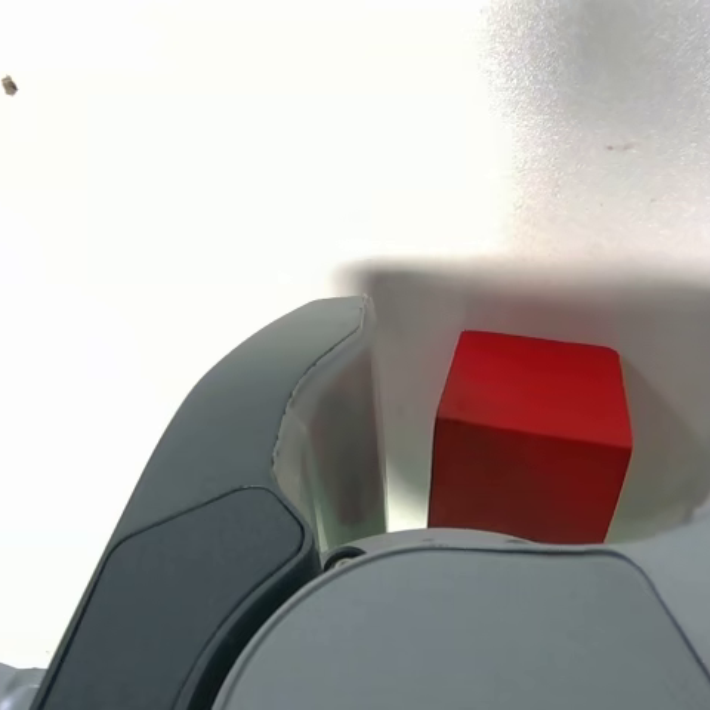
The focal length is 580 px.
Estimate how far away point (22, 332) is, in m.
0.20
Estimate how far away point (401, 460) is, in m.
0.18
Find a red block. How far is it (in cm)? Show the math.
Pixel: (534, 428)
Edge pixels: (435, 427), (630, 452)
Span in the image = sqrt((630 - 435)**2 + (452 - 427)**2) = 197 px
Real span ~ 3.8 cm
Depth = focal length * real span / span in the image = 580 * 3.8 / 197 = 11.2 cm
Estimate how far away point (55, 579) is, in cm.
28.3
